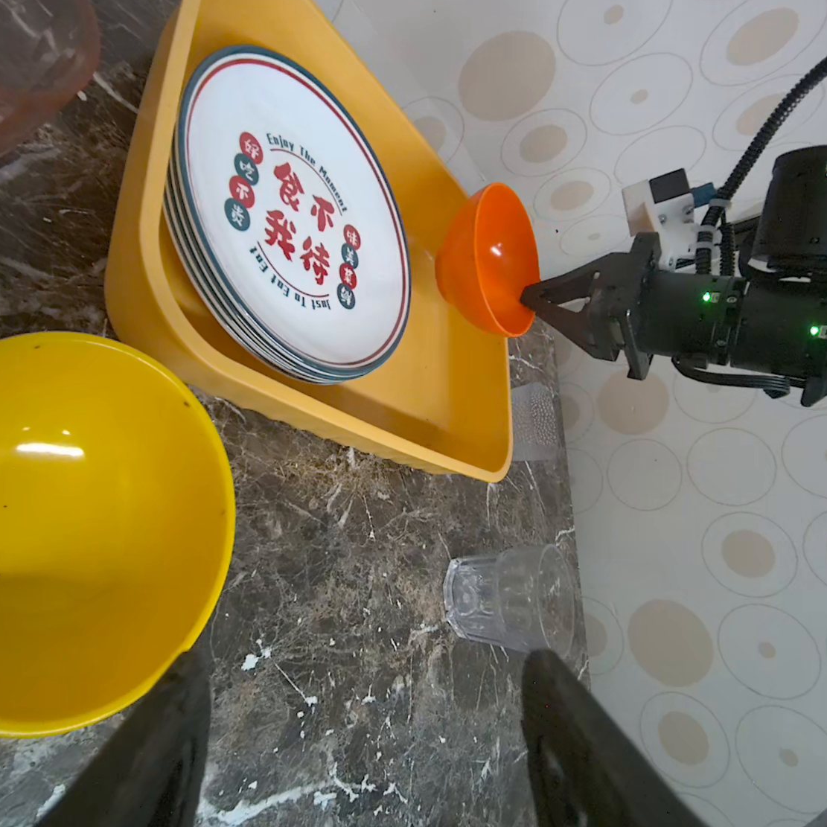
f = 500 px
Question: Operator check: the yellow bowl at (x=32, y=533) left or right of TCP?
Answer: left

Question: Are your fingers closer to the white plate at (x=305, y=245) or the orange bowl at (x=493, y=216)?
Answer: white plate

Question: Given the gripper's current pointing direction, how far ahead of the fingertips is the yellow bowl at (x=32, y=533)? Use inches. Just the number.
Answer: 3.1

